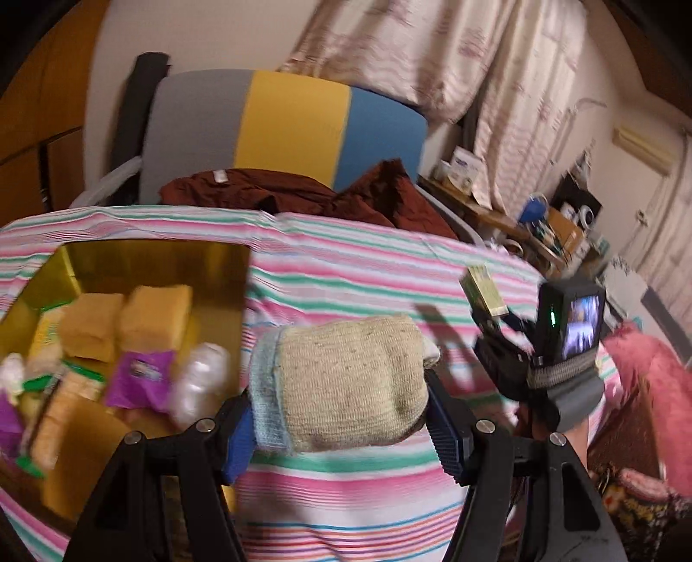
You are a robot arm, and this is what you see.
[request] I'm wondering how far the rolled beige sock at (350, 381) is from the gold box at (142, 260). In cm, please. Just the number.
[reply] 28.2
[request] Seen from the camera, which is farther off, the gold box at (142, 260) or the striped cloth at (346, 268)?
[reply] striped cloth
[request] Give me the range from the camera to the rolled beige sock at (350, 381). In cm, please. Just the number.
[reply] 8.3
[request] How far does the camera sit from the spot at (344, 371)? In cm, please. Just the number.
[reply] 8.5
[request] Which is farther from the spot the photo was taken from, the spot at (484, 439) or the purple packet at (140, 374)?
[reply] purple packet at (140, 374)
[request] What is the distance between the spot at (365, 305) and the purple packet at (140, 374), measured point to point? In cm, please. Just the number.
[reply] 25.1
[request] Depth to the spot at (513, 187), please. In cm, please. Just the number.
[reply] 133.1
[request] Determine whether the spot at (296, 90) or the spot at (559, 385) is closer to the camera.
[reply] spot at (559, 385)
